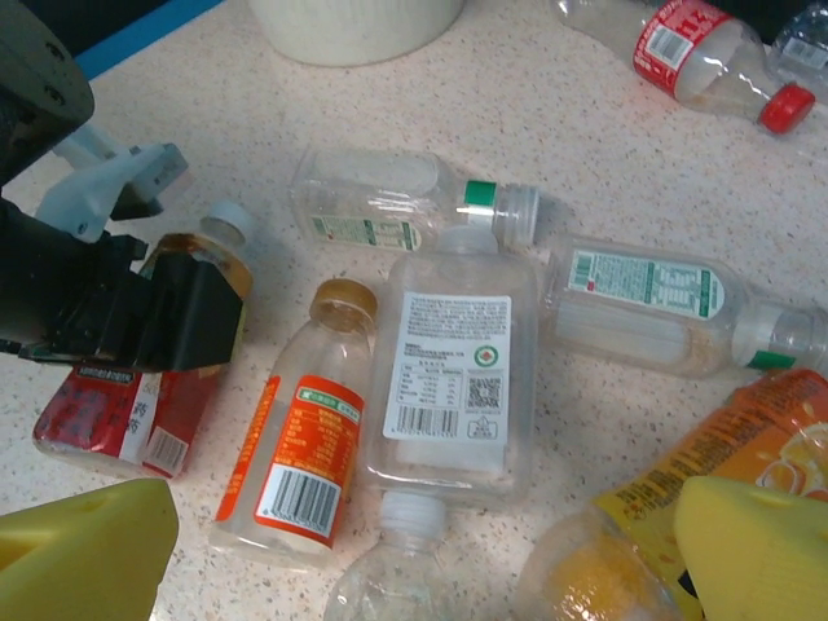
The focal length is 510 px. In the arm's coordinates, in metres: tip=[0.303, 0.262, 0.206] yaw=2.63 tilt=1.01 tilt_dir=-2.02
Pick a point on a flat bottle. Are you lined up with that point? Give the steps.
Flat bottle: pixel (450, 375)
Going straight down, the gripper lands at: (457, 581)
Error right in the image ≈ 0.002 m
Error up in the image ≈ 0.091 m
Image right, in the arm's axes = (cos(yaw), sin(yaw)) = (cos(2.63), sin(2.63)) = (-0.872, 0.490)
Image up, in the arm's axes = (-sin(yaw), cos(yaw)) = (-0.490, -0.872)
Move = error right · image right + error up · image up = 0.002 · (-0.872, 0.490) + 0.091 · (-0.490, -0.872) = (-0.046, -0.078) m
Goal = tip + move = (0.303, 0.262) + (-0.046, -0.078) = (0.257, 0.184) m
Length of the move = √((-0.046)² + (-0.078)²) = 0.091 m
Lined up (within 0.02 m)? 0.091 ≥ 0.02, so no
